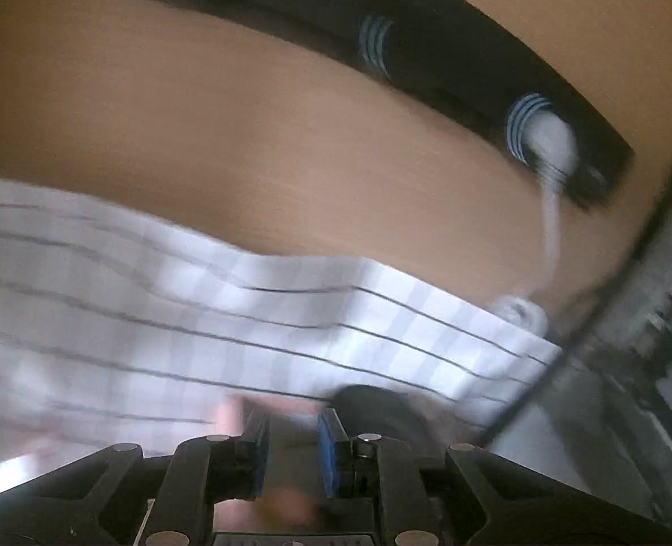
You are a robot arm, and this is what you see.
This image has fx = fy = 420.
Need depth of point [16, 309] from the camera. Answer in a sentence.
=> Point [16, 309] sits 9.3 in from the camera.
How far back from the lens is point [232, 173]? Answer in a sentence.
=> Relative to the camera, point [232, 173] sits at a depth of 11.5 in.
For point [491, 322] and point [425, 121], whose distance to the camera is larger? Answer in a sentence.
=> Of the two, point [491, 322] and point [425, 121], the farther is point [491, 322].
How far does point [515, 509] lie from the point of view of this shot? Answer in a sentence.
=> Point [515, 509] has a depth from the camera of 2.5 in.
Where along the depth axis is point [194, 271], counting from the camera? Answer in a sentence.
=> The range from the camera to point [194, 271] is 10.8 in.
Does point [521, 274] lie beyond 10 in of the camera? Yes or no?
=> Yes
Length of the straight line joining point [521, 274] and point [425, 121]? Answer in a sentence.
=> Going straight from point [521, 274] to point [425, 121] covers 7.0 in.
